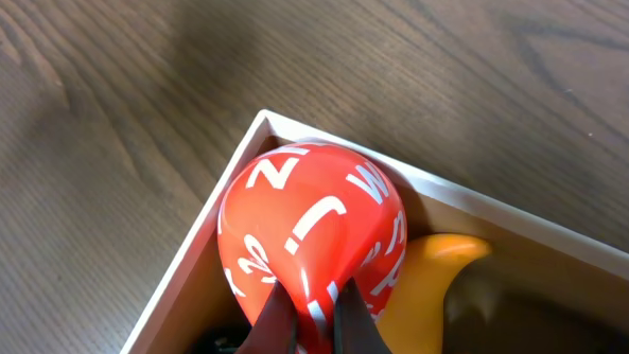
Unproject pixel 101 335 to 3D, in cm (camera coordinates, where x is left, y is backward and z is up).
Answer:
(11.8, -18.8, -8.8)

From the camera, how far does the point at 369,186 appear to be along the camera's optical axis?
9.7 cm

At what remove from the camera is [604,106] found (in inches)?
8.75

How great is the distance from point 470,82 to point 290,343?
22.1cm

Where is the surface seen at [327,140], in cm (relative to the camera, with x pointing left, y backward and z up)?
(-0.4, -11.3, 1.2)

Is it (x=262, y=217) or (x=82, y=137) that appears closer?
(x=262, y=217)

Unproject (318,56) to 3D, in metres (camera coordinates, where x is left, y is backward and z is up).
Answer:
(-0.003, -0.243, 0.085)

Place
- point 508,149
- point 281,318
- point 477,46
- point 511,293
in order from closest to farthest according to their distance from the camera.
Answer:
point 281,318, point 511,293, point 508,149, point 477,46

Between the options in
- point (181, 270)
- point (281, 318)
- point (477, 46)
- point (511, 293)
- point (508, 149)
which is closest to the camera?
point (281, 318)

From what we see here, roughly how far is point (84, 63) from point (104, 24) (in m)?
0.04

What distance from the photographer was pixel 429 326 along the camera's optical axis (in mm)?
130

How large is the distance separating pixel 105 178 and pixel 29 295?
0.08 meters

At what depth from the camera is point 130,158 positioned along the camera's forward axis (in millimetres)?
223

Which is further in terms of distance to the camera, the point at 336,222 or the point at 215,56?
the point at 215,56

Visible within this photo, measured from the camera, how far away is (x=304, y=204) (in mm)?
88

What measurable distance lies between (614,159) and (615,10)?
0.391ft

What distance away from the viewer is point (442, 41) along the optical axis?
0.24 meters

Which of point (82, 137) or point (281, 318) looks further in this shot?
point (82, 137)

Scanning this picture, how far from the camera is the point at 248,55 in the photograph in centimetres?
24.5

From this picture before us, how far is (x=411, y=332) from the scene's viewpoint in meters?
0.13

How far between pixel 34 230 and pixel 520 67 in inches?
13.09

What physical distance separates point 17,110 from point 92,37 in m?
0.07

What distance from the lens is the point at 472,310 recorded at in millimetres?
185
